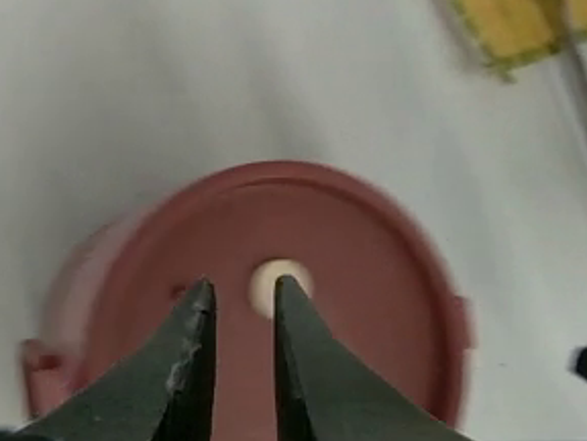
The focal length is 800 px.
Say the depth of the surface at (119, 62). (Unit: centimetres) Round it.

Close to 43 centimetres.

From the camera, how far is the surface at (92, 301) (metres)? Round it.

About 0.26 metres.

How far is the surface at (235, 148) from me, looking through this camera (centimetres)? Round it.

Roughly 45 centimetres from the viewpoint.

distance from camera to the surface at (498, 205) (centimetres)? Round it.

It's roughly 53 centimetres from the lens.

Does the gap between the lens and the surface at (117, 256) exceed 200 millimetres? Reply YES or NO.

YES.

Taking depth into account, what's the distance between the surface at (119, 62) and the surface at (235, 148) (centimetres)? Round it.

Close to 8 centimetres.

